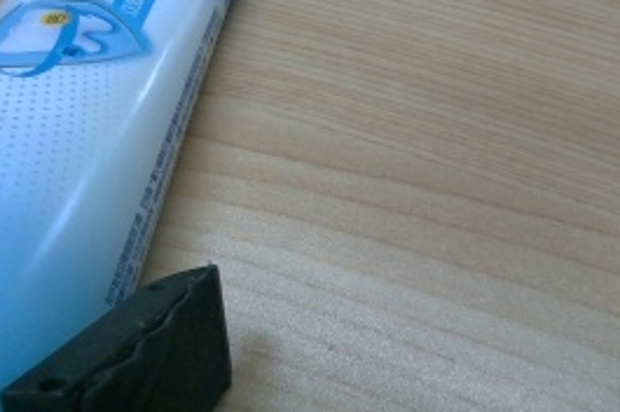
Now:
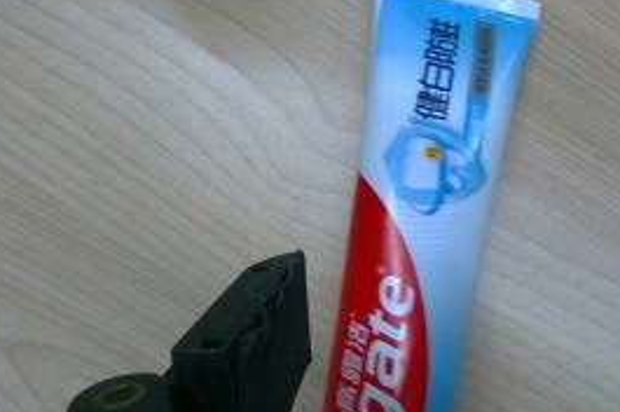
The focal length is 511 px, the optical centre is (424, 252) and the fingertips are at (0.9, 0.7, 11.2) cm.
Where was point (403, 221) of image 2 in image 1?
out of view
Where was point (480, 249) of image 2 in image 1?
[150, 135]
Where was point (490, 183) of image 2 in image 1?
[160, 56]
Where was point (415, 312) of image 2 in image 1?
out of view
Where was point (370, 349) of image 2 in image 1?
out of view
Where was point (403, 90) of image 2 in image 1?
out of view
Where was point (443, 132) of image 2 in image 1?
[81, 2]
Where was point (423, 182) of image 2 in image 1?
[29, 46]
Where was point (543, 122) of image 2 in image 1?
[281, 29]
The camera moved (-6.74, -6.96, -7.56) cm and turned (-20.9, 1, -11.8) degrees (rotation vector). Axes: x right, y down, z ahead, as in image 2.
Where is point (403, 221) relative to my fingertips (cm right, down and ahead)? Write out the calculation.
Same point in image 1: out of view, so can't triangulate
Depth ≈ 14.9 cm
Right of the camera = (x - centre x) × depth / focal length = (403 - 424) × 14.9 / 511 = -0.6 cm
Down from the camera = (y - centre y) × depth / focal length = (221 - 252) × 14.9 / 511 = -0.9 cm
From the fingertips = (right, down, depth) - fingertips = (-0.6, -0.9, 14.9) - (0.9, 0.7, 11.2) = (-1.5, -1.6, 3.7) cm
Between the fingers? no
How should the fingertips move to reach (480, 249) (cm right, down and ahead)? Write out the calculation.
Same point in image 1: (150, 135)
Lens distortion: small
Corrected for the turn = (150, 135) rotated by (20.9, -1, 11.8) degrees = (140, -164)
Disparity in y = -164 - 249 = -413 px
Pixels from centre = -164 - 252 = -416 px
Depth = (focal length × move down - pixels from centre × move ahead) / disparity = (511 × (-6.96) - (-416) × (-7.56)) / (-413) = (-3556.56 - 3144.96) / (-413) = -6701.52 / (-413) = 16.2 cm
Right of the camera = (x - centre x) × depth / focal length = (480 - 424) × 16.2 / 511 = 1.8 cm
Down from the camera = (y - centre y) × depth / focal length = (249 - 252) × 16.2 / 511 = -0.1 cm
From the fingertips = (right, down, depth) - fingertips = (1.8, -0.1, 16.2) - (0.9, 0.7, 11.2) = (0.9, -0.8, 5.0) cm
Between the fingers? no
